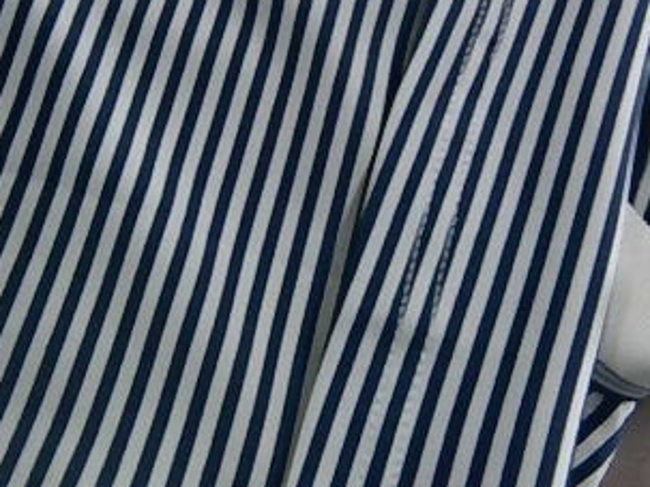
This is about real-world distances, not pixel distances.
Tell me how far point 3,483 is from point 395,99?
118mm

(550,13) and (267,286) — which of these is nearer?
(267,286)

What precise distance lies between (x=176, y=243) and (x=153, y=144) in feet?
0.078

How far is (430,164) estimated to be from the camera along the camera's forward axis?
0.224 meters

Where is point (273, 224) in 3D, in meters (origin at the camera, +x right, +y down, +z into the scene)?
(-0.011, -0.004, 0.217)

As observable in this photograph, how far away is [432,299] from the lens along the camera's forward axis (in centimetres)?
21.2

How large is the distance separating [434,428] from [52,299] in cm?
8.2

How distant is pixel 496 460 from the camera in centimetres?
20.1

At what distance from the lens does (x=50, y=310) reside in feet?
0.660

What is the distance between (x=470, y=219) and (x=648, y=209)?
49 millimetres

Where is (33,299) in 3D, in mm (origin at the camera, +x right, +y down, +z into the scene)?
(-60, 12, 201)

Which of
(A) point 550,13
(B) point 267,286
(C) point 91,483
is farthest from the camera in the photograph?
(A) point 550,13

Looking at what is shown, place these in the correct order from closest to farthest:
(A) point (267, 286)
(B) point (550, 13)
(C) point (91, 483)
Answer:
(C) point (91, 483) → (A) point (267, 286) → (B) point (550, 13)

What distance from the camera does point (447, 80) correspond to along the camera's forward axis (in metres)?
0.233

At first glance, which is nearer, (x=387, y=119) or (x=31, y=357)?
(x=31, y=357)

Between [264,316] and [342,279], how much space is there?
0.063 ft

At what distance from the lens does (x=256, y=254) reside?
214 mm

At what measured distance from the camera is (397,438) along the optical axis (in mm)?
203

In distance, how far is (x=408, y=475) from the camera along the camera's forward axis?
0.200m

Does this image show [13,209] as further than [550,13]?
No

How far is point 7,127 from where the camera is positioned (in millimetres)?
211

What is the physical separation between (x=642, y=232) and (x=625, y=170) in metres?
0.015

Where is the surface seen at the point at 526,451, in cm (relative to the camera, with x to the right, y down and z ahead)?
(4.0, 4.1, 20.2)
